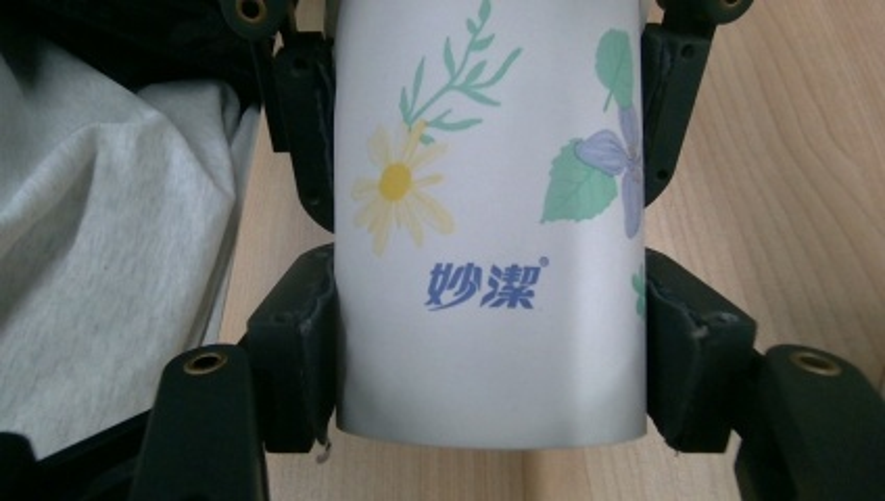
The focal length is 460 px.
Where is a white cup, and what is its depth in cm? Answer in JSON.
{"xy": [489, 270], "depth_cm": 6.2}
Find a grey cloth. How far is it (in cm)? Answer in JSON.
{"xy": [124, 161], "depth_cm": 18.6}
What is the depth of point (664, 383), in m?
0.073
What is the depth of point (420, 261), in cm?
6.4
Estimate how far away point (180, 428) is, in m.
0.052
